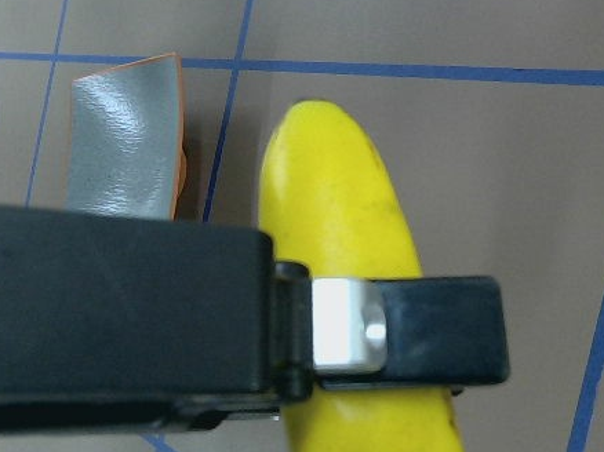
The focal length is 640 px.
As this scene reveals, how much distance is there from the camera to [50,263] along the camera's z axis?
0.101 m

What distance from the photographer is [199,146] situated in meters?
0.675

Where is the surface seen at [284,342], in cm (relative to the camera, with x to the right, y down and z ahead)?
(-0.3, 2.2, 12.2)

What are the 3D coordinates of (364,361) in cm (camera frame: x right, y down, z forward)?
(1.2, 2.6, 12.1)

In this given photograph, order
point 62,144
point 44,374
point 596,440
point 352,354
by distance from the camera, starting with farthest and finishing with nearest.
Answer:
point 62,144
point 596,440
point 352,354
point 44,374

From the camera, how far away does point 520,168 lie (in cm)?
42.9

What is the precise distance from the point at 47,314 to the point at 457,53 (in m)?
0.428

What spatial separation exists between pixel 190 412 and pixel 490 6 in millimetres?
417

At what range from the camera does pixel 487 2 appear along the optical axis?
45.8 cm

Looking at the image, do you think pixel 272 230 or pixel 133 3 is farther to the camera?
pixel 133 3

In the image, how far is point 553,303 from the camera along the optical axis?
0.405 metres

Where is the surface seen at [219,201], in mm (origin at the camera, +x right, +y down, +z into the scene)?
(-82, -24, 641)

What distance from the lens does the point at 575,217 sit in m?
0.400

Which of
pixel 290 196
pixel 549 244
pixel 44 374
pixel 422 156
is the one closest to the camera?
pixel 44 374

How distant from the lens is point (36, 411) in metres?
0.120

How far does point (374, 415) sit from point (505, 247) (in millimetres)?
329

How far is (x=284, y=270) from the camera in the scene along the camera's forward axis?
0.422 ft

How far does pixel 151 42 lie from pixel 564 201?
1.749ft

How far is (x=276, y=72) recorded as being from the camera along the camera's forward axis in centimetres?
60.5

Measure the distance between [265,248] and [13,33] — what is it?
1.066 m

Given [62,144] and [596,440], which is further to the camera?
[62,144]

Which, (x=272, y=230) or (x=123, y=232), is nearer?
(x=123, y=232)
